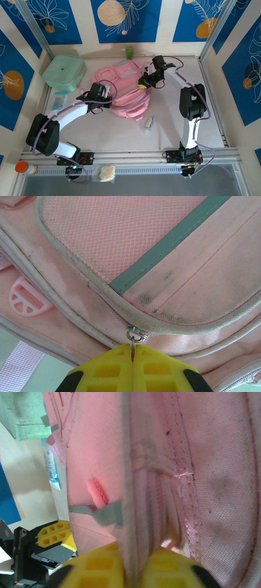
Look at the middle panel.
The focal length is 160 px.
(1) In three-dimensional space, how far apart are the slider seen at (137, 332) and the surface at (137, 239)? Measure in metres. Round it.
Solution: 0.05 metres
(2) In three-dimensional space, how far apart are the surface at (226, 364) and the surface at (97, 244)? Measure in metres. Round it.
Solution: 0.14 metres
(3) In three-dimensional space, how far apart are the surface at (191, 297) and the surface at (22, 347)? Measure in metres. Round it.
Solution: 0.15 metres
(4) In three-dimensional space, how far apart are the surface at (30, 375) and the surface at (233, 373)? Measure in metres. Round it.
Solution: 0.17 metres
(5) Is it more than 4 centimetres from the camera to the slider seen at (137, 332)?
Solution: yes
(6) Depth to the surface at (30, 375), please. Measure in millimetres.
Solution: 144 millimetres
